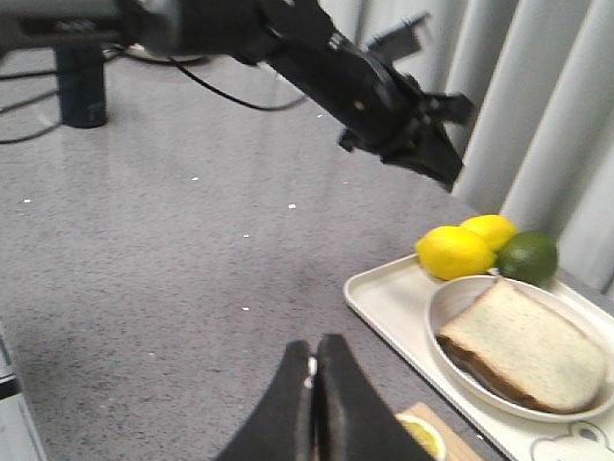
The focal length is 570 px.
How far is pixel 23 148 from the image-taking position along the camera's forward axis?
0.813 meters

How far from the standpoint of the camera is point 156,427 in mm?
471

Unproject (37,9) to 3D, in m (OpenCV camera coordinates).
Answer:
(-0.163, -0.134, 0.349)

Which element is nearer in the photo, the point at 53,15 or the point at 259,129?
the point at 53,15

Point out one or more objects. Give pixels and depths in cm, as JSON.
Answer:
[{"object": "little bear drawing", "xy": [571, 456], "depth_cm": 50.2}]

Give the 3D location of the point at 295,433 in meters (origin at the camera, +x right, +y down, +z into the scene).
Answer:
(-0.002, 0.028, 0.078)

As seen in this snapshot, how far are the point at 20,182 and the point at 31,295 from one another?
8.91 inches

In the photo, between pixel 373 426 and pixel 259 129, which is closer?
pixel 373 426

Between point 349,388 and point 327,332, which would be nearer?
point 349,388

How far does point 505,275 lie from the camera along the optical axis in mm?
672

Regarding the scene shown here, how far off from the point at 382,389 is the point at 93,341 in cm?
27.3

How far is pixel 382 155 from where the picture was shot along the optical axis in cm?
49.7

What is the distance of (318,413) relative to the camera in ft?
0.299

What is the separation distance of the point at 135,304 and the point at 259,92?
64.9 centimetres

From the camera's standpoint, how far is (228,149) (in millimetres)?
902

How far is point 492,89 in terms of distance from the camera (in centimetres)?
80.8

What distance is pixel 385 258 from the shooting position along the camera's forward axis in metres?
0.717

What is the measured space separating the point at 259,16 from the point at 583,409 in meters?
0.429
